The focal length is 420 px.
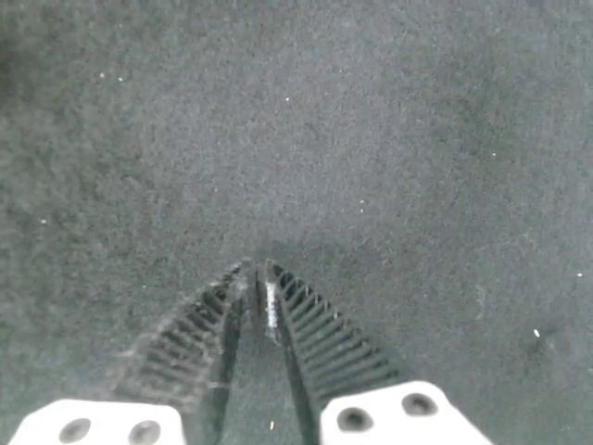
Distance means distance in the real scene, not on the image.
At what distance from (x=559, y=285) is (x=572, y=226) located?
24mm

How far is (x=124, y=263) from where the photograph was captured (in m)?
0.123

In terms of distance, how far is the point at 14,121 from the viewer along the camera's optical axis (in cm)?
11.3

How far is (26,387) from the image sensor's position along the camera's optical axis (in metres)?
0.117

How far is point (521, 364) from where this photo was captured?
16.5 centimetres

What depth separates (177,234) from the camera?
127mm

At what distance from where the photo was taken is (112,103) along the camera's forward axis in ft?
0.394

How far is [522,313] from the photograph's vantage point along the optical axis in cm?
16.4

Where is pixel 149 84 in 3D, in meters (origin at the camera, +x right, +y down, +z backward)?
(-0.045, -0.040, -0.122)

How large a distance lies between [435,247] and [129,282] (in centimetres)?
10.4

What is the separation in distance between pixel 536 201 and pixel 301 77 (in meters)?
0.103

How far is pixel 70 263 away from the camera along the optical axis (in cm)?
11.9

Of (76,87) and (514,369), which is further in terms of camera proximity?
(514,369)

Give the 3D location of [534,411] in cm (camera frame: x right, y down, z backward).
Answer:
(9.3, 7.5, -16.8)

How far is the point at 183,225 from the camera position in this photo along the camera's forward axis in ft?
0.417

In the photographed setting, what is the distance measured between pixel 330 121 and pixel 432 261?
62 millimetres

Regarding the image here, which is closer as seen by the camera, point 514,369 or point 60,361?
point 60,361

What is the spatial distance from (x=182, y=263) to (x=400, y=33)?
0.106 m

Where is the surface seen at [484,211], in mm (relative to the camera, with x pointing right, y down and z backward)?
(68, -4, -157)
